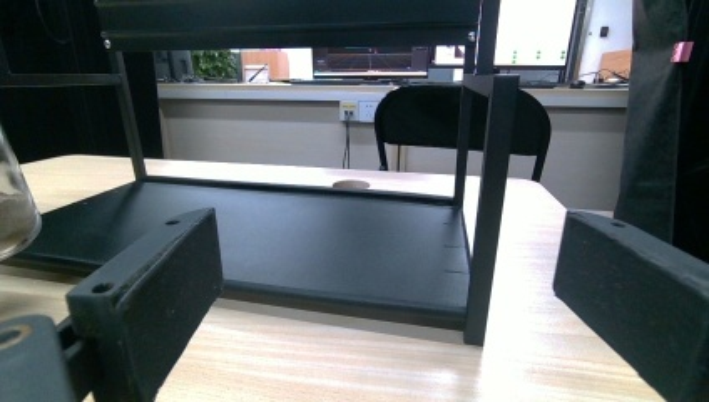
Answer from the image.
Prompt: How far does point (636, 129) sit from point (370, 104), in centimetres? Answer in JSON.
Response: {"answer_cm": 97.7}

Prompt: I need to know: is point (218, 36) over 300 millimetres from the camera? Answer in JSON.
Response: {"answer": true}

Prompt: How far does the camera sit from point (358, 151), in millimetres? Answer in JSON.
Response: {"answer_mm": 1708}

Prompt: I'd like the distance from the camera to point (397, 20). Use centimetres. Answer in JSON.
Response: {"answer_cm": 32.6}

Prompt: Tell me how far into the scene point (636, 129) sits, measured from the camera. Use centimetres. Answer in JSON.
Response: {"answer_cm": 116.5}

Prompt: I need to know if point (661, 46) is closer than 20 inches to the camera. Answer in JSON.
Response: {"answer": false}

